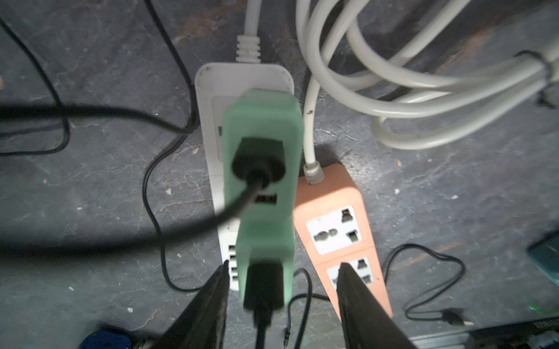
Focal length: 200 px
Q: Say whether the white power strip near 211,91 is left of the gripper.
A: yes
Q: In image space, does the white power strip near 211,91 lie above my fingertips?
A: yes
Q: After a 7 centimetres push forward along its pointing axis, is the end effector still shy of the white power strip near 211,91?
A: no
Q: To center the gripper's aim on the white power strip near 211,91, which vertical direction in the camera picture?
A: up
